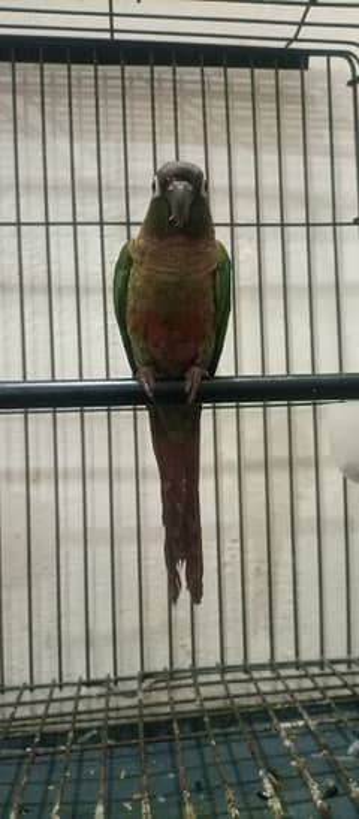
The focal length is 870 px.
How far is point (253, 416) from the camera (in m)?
0.57
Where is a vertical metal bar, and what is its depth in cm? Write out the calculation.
Location: (24, 369)
Endpoints: (11, 54), (33, 679)
Apparent span = √((33 − 11)² + (679 − 54)²) = 625 px
True span ≈ 39.3 cm
Depth = focal length × true span ÷ apparent span = 870 × 39.3 ÷ 625 = 54.7 cm
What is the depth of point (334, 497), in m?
0.58
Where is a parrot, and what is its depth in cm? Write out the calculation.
Location: (174, 343)
Endpoints: (174, 160), (177, 598)
Apparent span = √((177 − 174)² + (598 − 160)²) = 438 px
True span ≈ 22.7 cm
Depth = focal length × true span ÷ apparent span = 870 × 22.7 ÷ 438 = 45.1 cm
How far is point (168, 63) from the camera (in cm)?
56.3
